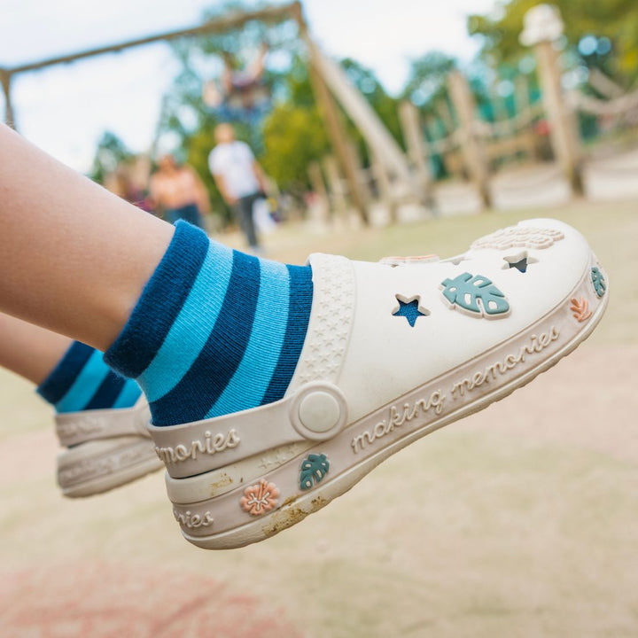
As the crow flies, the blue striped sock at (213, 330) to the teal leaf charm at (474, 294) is 0.105 m.
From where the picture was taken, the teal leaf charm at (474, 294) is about 0.449 m away.
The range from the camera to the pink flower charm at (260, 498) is 0.420 m.
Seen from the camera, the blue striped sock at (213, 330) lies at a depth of 0.426 m.
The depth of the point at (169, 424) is 0.426 m.
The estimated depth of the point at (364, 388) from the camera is 0.429 m.
